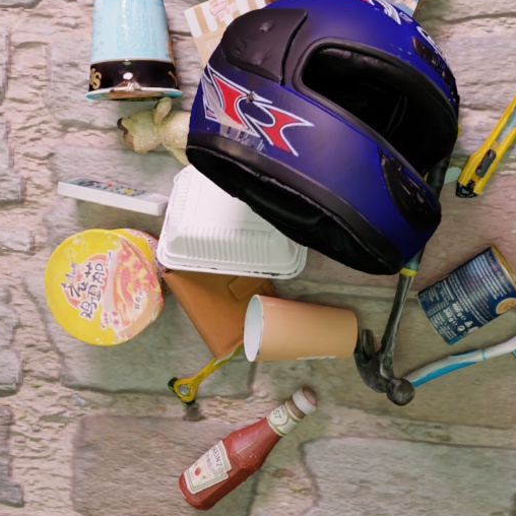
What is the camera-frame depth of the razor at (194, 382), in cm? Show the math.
Edge pixels: (182, 403), (242, 344)
True size parallel to the image plane ≈ 10.5 cm
Apparent size = √((242 − 182)² + (403 − 344)²) = 84 px
Focal length ≈ 930 px
Depth = focal length × true size ÷ apparent size = 930 × 10.5 ÷ 84 = 116.2 cm
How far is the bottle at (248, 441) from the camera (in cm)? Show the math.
Edge pixels: (185, 499), (314, 392)
True size parallel to the image plane ≈ 21.0 cm
Apparent size = √((314 − 185)² + (499 − 392)²) = 168 px
Depth = focal length × true size ÷ apparent size = 930 × 21.0 ÷ 168 = 116.2 cm
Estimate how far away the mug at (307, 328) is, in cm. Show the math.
Edge pixels: (243, 328), (358, 328)
True size parallel to the image plane ≈ 13.7 cm
Apparent size = 358 − 243 = 115 px
Depth = focal length × true size ÷ apparent size = 930 × 13.7 ÷ 115 = 110.8 cm
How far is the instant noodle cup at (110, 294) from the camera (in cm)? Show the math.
Edge pixels: (44, 287), (162, 287)
True size parallel to the image plane ≈ 14.3 cm
Apparent size = 162 − 44 = 118 px
Depth = focal length × true size ÷ apparent size = 930 × 14.3 ÷ 118 = 112.7 cm
